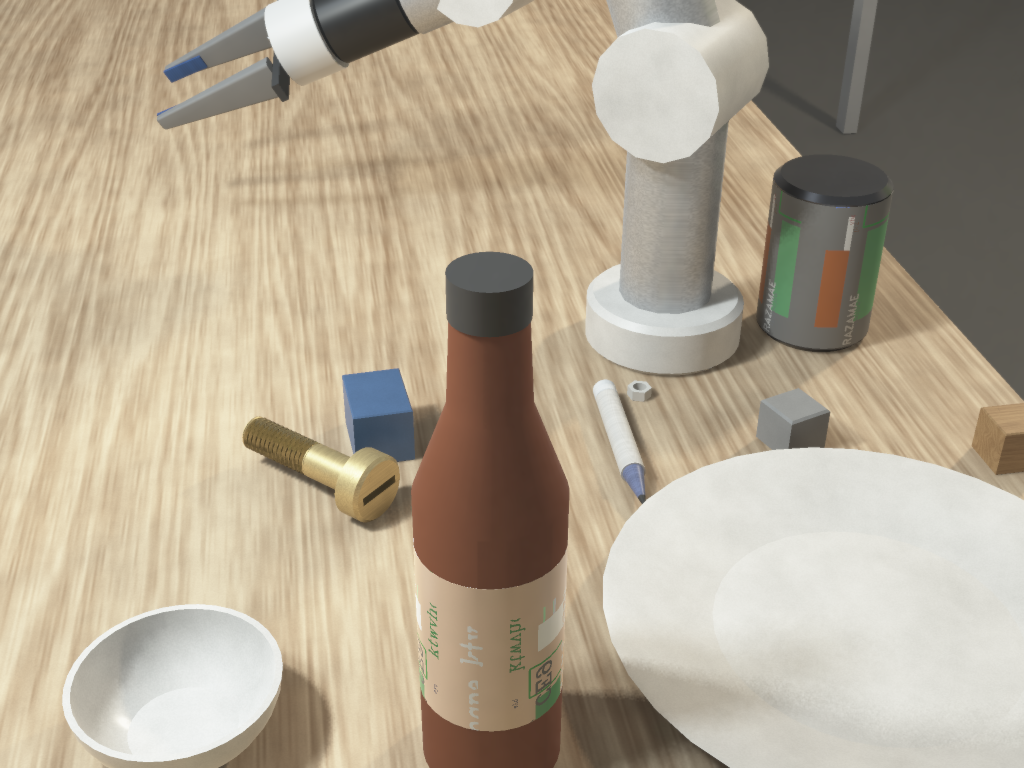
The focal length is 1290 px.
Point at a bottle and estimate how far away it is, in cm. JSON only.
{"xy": [490, 537], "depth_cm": 46.2}
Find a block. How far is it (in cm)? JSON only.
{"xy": [379, 413], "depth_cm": 71.6}
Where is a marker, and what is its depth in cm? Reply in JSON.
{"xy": [620, 437], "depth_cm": 73.4}
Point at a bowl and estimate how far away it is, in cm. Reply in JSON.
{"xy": [174, 688], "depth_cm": 58.2}
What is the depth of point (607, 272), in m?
0.857
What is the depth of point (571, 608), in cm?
63.4
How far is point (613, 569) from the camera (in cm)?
62.9
